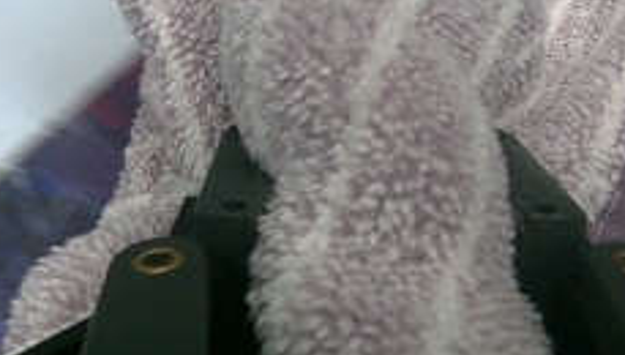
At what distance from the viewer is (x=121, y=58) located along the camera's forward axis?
142 millimetres

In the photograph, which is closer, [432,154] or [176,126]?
[432,154]

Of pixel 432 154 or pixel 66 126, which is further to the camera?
pixel 66 126

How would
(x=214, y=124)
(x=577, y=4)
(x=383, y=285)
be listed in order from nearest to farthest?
(x=383, y=285) < (x=214, y=124) < (x=577, y=4)

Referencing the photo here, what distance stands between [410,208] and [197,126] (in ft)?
0.136

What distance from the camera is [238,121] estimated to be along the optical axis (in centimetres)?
8.3

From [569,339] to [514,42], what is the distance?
5.3 cm

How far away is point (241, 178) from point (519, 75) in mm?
54

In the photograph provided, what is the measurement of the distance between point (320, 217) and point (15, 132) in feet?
0.315

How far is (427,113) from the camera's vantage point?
7.3cm

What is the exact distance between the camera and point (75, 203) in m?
0.118

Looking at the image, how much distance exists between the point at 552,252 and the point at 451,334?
0.020m

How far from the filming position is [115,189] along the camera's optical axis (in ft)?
0.388

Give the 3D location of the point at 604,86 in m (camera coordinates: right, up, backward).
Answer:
(0.051, 0.016, -0.102)

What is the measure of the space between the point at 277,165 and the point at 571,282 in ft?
0.125

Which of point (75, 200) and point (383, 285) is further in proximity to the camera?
point (75, 200)

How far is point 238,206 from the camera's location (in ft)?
0.236

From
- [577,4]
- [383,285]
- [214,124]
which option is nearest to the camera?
[383,285]

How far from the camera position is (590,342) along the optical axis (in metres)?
0.062

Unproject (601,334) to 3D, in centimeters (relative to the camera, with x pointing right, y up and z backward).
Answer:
(3.0, -1.6, -6.1)

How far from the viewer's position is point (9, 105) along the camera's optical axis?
135 mm

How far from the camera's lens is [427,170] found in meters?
0.069

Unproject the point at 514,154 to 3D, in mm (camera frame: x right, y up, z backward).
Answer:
(29, 3, -85)
